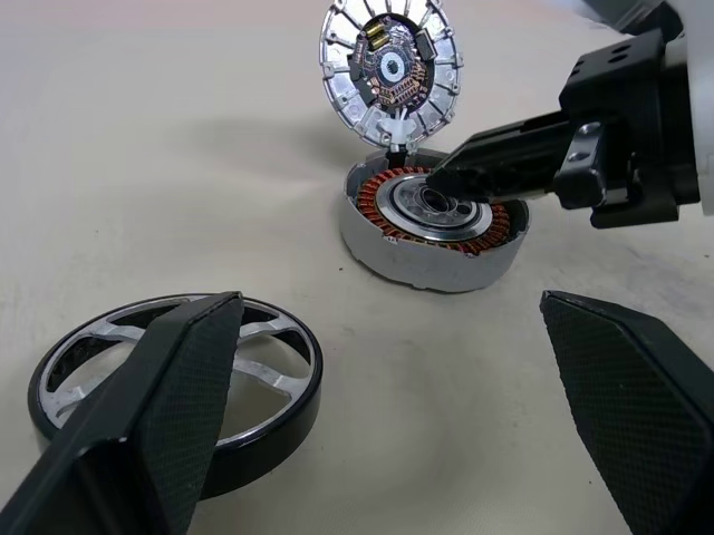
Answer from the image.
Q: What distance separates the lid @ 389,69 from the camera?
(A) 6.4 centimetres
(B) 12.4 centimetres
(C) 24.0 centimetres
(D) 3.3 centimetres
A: (C) 24.0 centimetres
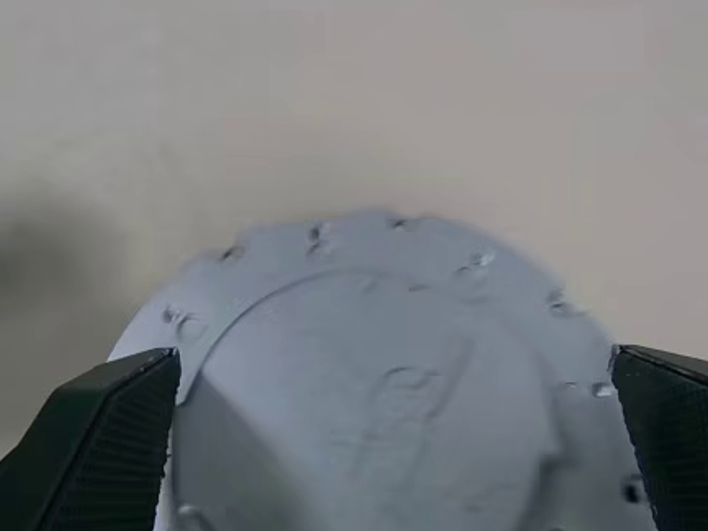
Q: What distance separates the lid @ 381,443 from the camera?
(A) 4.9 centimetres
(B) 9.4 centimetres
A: (B) 9.4 centimetres
